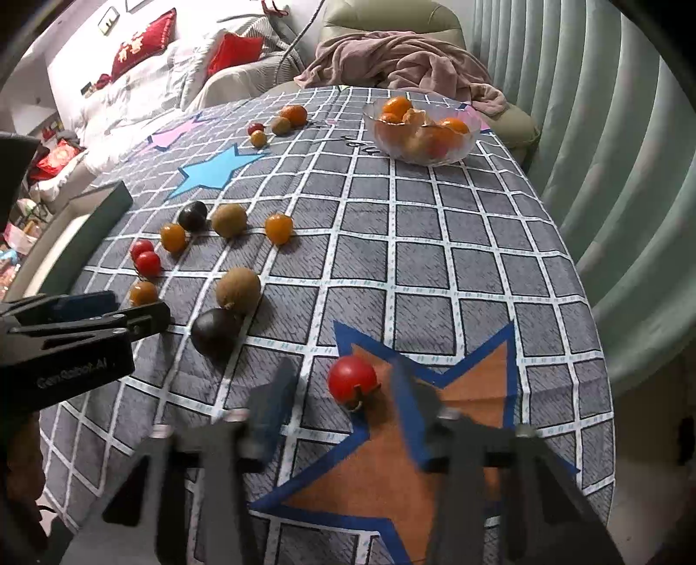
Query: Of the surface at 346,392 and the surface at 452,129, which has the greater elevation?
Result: the surface at 452,129
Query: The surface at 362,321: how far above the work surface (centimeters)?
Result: about 0.0 cm
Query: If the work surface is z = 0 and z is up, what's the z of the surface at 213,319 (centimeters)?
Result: about 2.0 cm
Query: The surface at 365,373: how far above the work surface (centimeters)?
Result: about 1.8 cm
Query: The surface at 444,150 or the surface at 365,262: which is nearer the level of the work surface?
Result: the surface at 365,262
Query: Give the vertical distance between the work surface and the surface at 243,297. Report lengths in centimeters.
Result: about 1.6 cm
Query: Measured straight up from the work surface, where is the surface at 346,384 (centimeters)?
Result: about 1.8 cm
